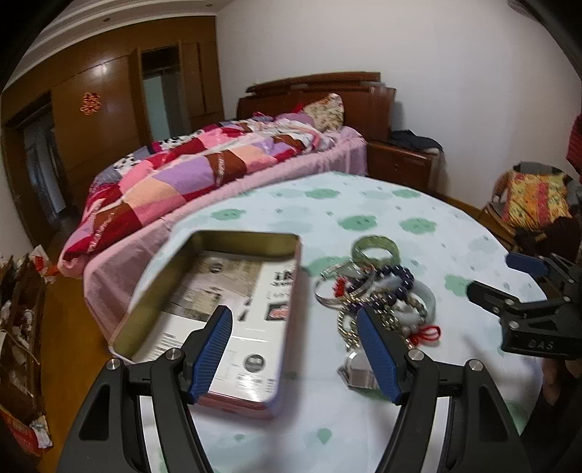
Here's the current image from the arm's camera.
Which is nearer in depth, the red knot at x=425, y=334 or the open tin at x=220, y=291?
Answer:
red knot
Which is nearer in depth, pixel x=181, y=260 or the watch at x=358, y=370?
Answer:
watch at x=358, y=370
Which is nearer in depth, pixel x=298, y=139 or pixel x=276, y=433?
Answer:
pixel x=276, y=433
Which is nearer in depth, pixel x=393, y=341 or pixel x=403, y=249?
Answer:
pixel x=393, y=341
Which is nearer in depth, pixel x=252, y=68 or pixel x=395, y=344?
Answer:
pixel x=395, y=344
Please estimate how far the watch at x=358, y=370 lies from the red knot at x=425, y=334. In cm, please. Just the number.
Answer:
7.7
